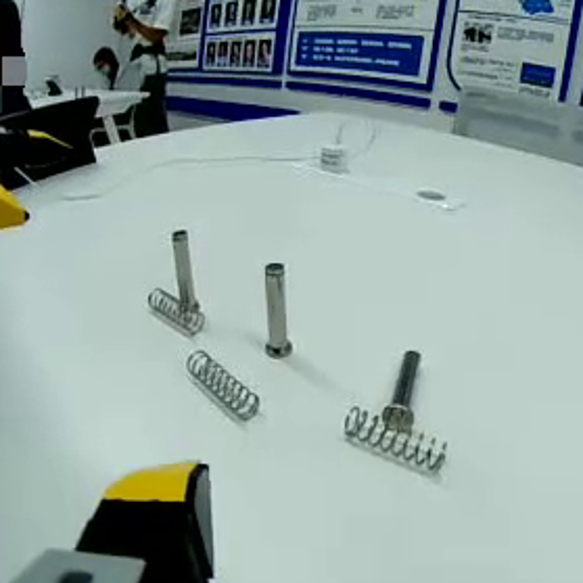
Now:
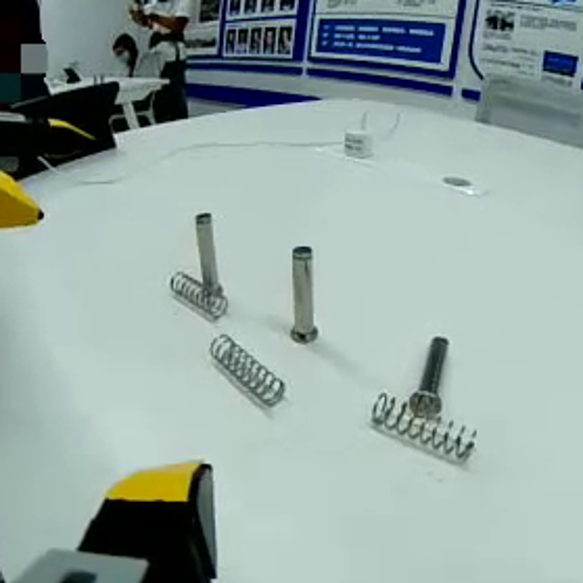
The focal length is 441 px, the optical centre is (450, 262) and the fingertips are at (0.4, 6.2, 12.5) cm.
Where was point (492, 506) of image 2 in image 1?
[472, 515]
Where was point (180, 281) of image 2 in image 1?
[158, 297]
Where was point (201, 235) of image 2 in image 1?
[178, 251]
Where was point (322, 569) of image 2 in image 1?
[303, 576]
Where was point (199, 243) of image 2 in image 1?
[176, 260]
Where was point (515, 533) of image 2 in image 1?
[490, 542]
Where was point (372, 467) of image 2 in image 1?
[351, 477]
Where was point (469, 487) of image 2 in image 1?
[448, 497]
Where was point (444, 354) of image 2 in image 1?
[416, 367]
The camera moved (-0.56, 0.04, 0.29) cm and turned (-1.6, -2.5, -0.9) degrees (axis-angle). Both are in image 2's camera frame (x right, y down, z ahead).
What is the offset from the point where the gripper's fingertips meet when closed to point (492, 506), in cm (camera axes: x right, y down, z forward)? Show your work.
In image 1: (472, 515)
Lens distortion: too large to triangulate
Depth ≈ 17.0 cm
Right of the camera ≈ 1.8 cm
Down from the camera ≈ 10.6 cm
From the fingertips = (right, down, depth) - fingertips = (1.8, 10.6, 17.0) - (0.4, 6.2, 12.5) = (1.4, 4.4, 4.5) cm
Between the fingers? no
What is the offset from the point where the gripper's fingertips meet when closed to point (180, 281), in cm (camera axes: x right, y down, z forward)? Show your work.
In image 1: (158, 297)
Lens distortion: too large to triangulate
Depth ≈ 27.2 cm
Right of the camera ≈ -19.3 cm
Down from the camera ≈ 1.3 cm
From the fingertips = (right, down, depth) - fingertips = (-19.3, 1.3, 27.2) - (0.4, 6.2, 12.5) = (-19.7, -4.9, 14.7) cm
Between the fingers? no
